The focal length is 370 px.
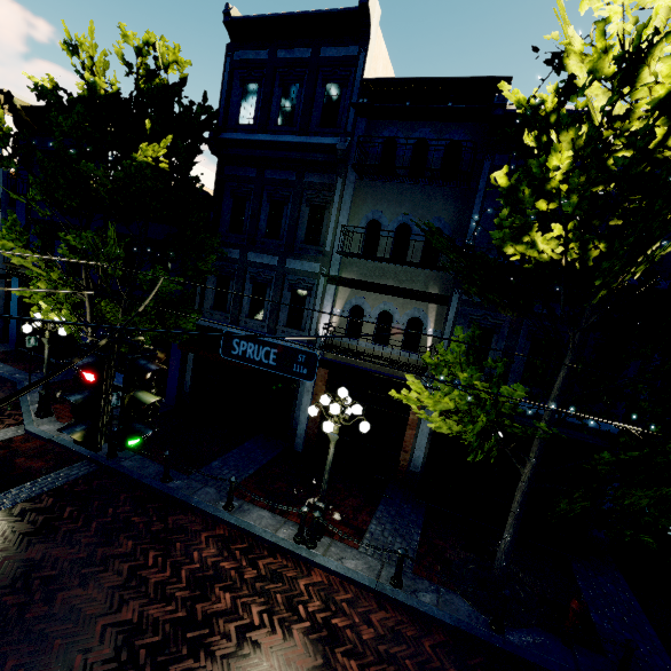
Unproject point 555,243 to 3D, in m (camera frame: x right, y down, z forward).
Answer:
(3.45, -1.44, 5.82)

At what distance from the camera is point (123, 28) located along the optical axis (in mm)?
8386

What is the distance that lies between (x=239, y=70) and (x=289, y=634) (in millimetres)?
16384

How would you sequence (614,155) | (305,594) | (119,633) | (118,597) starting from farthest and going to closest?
(305,594)
(118,597)
(119,633)
(614,155)

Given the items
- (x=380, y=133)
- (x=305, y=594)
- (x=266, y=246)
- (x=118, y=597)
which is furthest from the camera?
(x=266, y=246)

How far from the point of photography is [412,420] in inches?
456

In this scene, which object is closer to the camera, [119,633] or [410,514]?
[119,633]

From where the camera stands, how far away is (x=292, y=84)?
493 inches

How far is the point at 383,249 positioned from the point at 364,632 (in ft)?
32.2

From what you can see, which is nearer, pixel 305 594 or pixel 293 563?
pixel 305 594

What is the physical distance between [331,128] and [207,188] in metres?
11.8

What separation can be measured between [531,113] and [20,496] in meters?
13.3

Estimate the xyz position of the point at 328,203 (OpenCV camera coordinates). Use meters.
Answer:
(-0.26, -4.53, 12.61)

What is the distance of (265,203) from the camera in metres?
13.5

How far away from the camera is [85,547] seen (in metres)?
7.25

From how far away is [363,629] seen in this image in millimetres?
6676

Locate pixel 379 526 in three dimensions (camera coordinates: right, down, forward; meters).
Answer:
(1.15, 4.99, 9.53)

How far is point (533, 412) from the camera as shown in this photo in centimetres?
1017

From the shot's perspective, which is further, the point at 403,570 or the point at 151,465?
the point at 151,465

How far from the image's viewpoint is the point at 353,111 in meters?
11.7

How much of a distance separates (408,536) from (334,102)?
43.2 ft

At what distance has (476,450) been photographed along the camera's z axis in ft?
20.1

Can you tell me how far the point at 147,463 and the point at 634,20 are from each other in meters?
12.8
